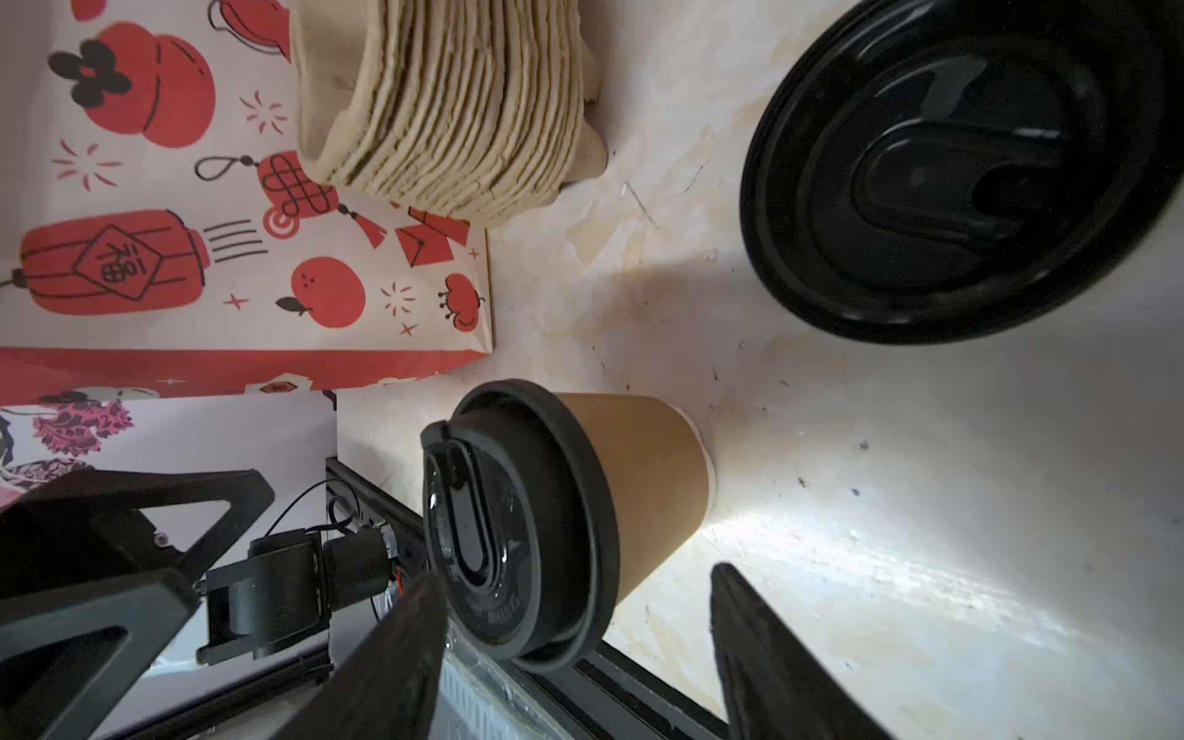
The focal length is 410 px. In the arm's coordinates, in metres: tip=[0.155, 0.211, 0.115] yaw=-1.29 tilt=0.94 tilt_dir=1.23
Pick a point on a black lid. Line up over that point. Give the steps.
Black lid: pixel (520, 517)
Where the gripper would land: (780, 497)
Gap right in the image ≈ -0.026 m
Gap up in the image ≈ 0.010 m (measured parallel to the ground, though from here the point appears below the landing spot)
Image right, in the arm's axes = (cos(yaw), sin(yaw)) = (cos(-1.29), sin(-1.29)) = (0.277, -0.961)
Image up, in the arm's axes = (-sin(yaw), cos(yaw)) = (0.961, 0.277)
Move = gap right × image right + gap up × image up = -0.026 × (0.277, -0.961) + 0.010 × (0.961, 0.277) = (0.002, 0.028) m
New position = tip + move = (0.155, 0.211) + (0.002, 0.028) = (0.157, 0.239) m
Distance to move = √(0.002² + 0.028²) = 0.028 m
Already lined up (within 0.02 m)? 0.028 ≥ 0.02, so no
